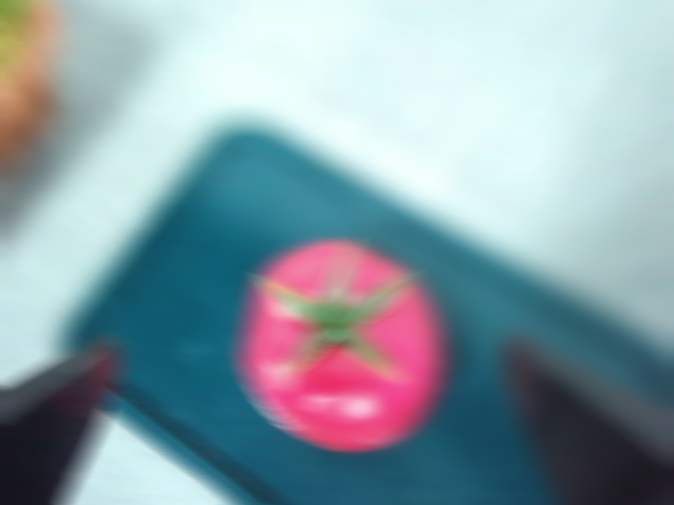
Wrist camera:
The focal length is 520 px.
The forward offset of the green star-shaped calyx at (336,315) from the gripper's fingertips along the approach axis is 6 centimetres.
